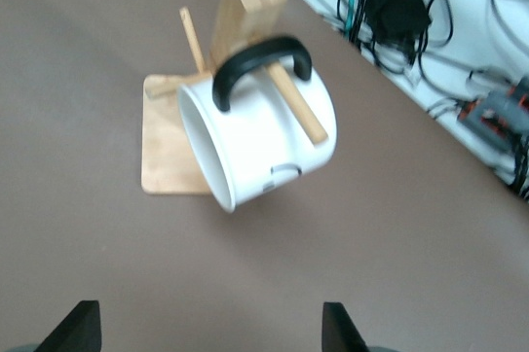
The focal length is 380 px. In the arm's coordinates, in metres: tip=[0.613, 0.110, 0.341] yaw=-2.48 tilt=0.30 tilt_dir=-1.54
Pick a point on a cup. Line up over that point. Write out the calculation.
Cup: pixel (256, 137)
Going straight down, the gripper lands at: (182, 267)
Error right in the image ≈ 0.035 m
Error up in the image ≈ 0.098 m
Image right, in the arm's axes = (cos(yaw), sin(yaw)) = (cos(-2.48), sin(-2.48)) = (-0.789, -0.614)
Image up, in the arm's axes = (-sin(yaw), cos(yaw)) = (0.614, -0.789)
Move = error right × image right + error up × image up = 0.035 × (-0.789, -0.614) + 0.098 × (0.614, -0.789) = (0.033, -0.099) m
New position = tip + move = (0.613, 0.110) + (0.033, -0.099) = (0.646, 0.011) m
Distance to move = √(0.033² + (-0.099)²) = 0.104 m
Already lined up (within 0.02 m)? 0.104 ≥ 0.02, so no
